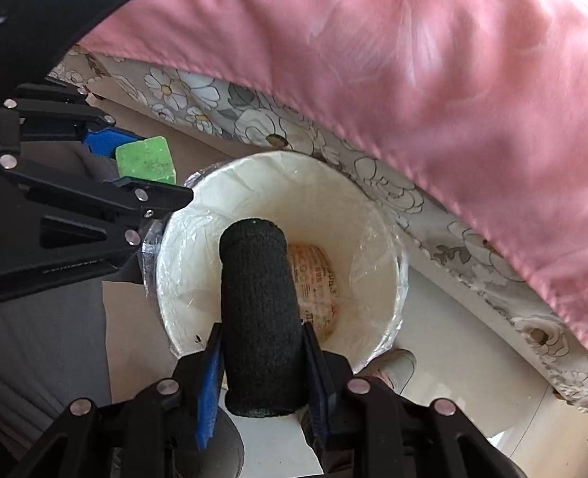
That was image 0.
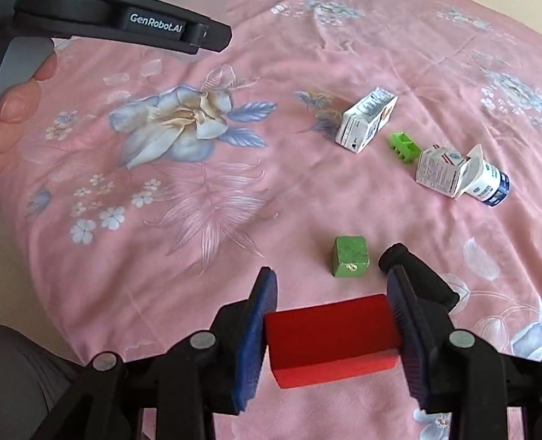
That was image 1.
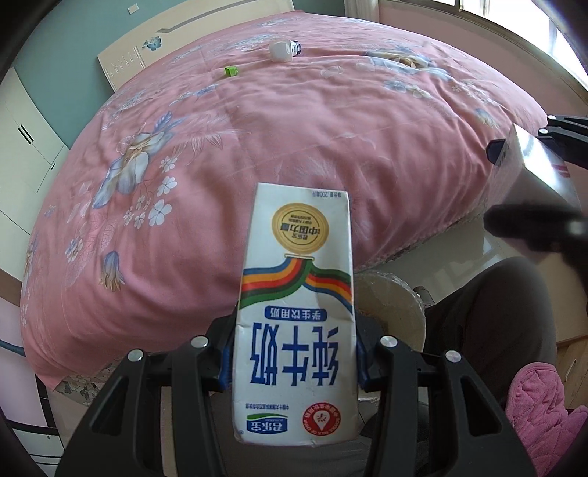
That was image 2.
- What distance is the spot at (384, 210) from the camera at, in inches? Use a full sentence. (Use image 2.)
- The spot at (384, 210) lies at roughly 10 inches from the camera.
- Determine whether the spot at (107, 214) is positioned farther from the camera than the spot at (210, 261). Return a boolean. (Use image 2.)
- True
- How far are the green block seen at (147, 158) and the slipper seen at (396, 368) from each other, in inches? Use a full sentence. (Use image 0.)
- Going straight from the green block seen at (147, 158) to the slipper seen at (396, 368) covers 19 inches.
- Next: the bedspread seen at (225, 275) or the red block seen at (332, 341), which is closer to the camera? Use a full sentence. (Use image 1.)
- Of the bedspread seen at (225, 275) and the red block seen at (332, 341), the one in front from the camera's view is the red block.
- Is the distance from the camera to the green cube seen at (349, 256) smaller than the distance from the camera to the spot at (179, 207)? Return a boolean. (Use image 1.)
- True
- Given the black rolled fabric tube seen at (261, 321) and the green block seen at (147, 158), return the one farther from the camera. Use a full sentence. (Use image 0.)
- Between the black rolled fabric tube seen at (261, 321) and the green block seen at (147, 158), the one lying at greater depth is the green block.
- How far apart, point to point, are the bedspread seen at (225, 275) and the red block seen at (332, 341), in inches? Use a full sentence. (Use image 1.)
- From the bedspread seen at (225, 275) to the red block seen at (332, 341) it is 9 inches.
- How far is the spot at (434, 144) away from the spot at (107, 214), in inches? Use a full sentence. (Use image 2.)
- Measured point to point, the spot at (434, 144) and the spot at (107, 214) are 19 inches apart.
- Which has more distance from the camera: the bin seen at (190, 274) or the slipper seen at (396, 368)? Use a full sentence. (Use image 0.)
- From the camera's viewpoint, the farther of the slipper seen at (396, 368) and the bin seen at (190, 274) is the slipper.
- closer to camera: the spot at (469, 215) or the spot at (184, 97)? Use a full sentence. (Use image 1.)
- Depth-wise, of the spot at (469, 215) and the spot at (184, 97), the nearer is the spot at (469, 215).
